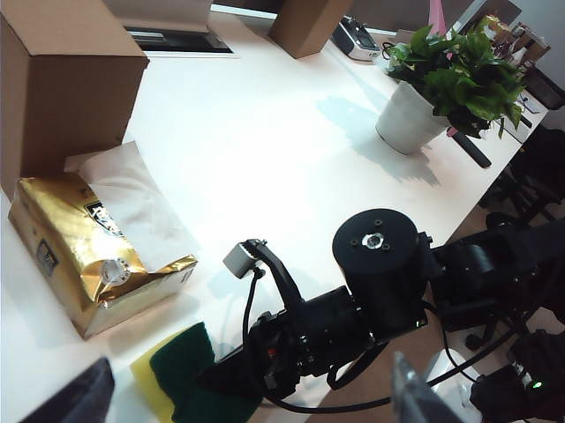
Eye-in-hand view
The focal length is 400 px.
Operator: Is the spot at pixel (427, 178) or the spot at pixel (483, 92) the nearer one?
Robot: the spot at pixel (483, 92)
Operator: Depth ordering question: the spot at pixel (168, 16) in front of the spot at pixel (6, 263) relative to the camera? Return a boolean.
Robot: false
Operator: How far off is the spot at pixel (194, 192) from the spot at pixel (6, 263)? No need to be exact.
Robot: approximately 22 cm
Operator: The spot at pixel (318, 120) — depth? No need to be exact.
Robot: approximately 83 cm
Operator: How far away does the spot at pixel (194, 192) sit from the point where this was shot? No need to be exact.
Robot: approximately 51 cm
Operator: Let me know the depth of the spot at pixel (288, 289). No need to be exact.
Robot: approximately 34 cm
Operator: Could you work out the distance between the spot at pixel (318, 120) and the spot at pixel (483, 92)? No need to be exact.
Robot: approximately 32 cm
